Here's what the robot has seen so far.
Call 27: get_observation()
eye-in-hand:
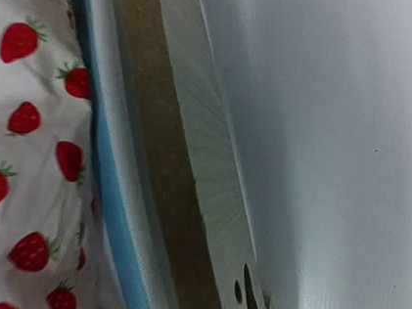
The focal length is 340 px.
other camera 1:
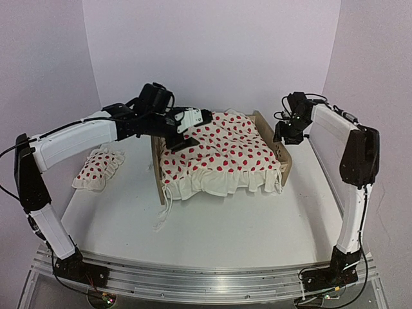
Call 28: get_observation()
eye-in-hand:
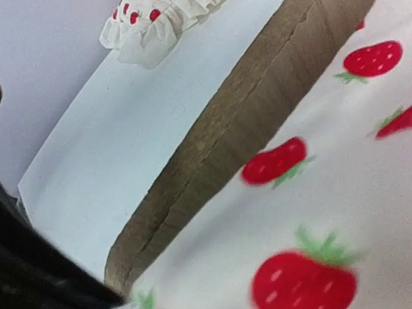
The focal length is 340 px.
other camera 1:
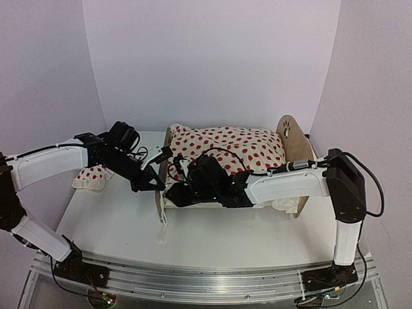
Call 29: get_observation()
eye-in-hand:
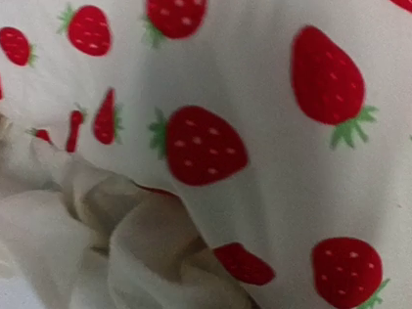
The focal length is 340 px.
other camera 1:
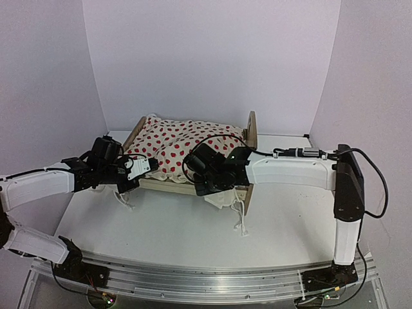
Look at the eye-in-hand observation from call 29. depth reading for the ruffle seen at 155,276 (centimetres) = 8.8
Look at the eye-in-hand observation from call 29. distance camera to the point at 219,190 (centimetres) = 7.9
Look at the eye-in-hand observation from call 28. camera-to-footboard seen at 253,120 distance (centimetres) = 10.4
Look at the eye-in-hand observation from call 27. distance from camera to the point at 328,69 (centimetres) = 22.8
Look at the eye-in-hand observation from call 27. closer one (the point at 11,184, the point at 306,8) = point at 11,184
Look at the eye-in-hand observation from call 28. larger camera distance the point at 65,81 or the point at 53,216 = point at 65,81
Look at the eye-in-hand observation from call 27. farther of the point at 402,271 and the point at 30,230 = point at 402,271
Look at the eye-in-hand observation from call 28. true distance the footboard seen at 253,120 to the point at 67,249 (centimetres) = 32.2
